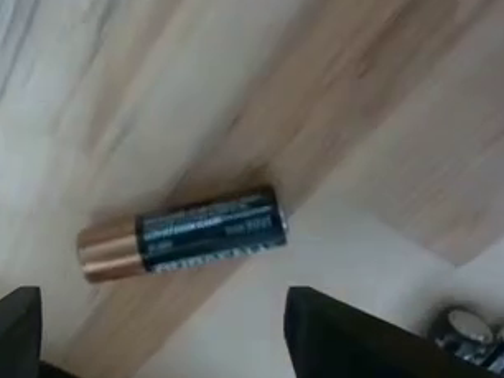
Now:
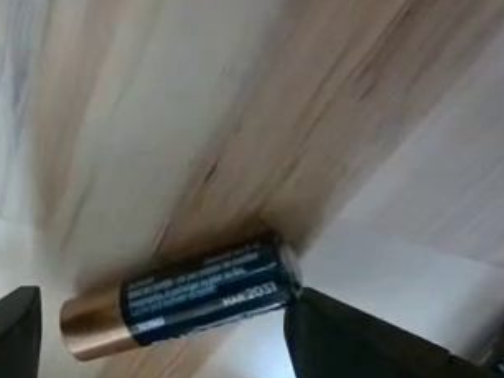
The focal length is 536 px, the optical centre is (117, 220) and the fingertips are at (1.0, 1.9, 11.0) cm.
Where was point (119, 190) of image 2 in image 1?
[159, 124]
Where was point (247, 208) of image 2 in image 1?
[256, 161]
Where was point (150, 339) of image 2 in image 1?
[158, 267]
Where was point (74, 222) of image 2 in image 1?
[112, 152]
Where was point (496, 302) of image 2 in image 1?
[435, 292]
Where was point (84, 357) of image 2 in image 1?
[94, 278]
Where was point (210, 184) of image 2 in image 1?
[233, 131]
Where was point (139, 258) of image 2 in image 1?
[157, 195]
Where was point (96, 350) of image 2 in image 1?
[106, 272]
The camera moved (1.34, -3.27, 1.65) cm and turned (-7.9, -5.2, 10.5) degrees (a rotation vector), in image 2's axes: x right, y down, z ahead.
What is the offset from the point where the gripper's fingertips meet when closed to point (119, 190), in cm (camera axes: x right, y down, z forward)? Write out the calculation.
In image 1: (159, 124)
Lens distortion: small
With the camera's turn undone = (159, 124) rotated by (7.9, 5.2, -10.5) degrees = (185, 33)
Disparity in y = 33 - 190 = -157 px
Pixels from centre = 33 - 220 = -187 px
Depth = (focal length * move down - pixels from centre * move ahead) / disparity = (536 * (-3.27) - (-187) * 1.65) / (-157) = (-1752.72 - (-308.55)) / (-157) = -1444.17 / (-157) = 9.2 cm
Right of the camera = (x - centre x) * depth / focal length = (119 - 117) * 9.2 / 536 = 0.0 cm
Down from the camera = (y - centre y) * depth / focal length = (190 - 220) * 9.2 / 536 = -0.5 cm
From the fingertips = (right, down, depth) - fingertips = (0.0, -0.5, 9.2) - (1.0, 1.9, 11.0) = (-1.0, -2.4, -1.8) cm
Between the fingers? no
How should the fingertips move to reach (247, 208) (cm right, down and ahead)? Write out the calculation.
In image 1: (256, 161)
Lens distortion: small
With the camera's turn undone = (256, 161) rotated by (7.9, 5.2, -10.5) degrees = (293, 51)
Disparity in y = 51 - 208 = -157 px
Pixels from centre = 51 - 220 = -169 px
Depth = (focal length * move down - pixels from centre * move ahead) / disparity = (536 * (-3.27) - (-169) * 1.65) / (-157) = (-1752.72 - (-278.85)) / (-157) = -1473.87 / (-157) = 9.4 cm
Right of the camera = (x - centre x) * depth / focal length = (247 - 117) * 9.4 / 536 = 2.3 cm
Down from the camera = (y - centre y) * depth / focal length = (208 - 220) * 9.4 / 536 = -0.2 cm
From the fingertips = (right, down, depth) - fingertips = (2.3, -0.2, 9.4) - (1.0, 1.9, 11.0) = (1.3, -2.1, -1.6) cm
Between the fingers? no
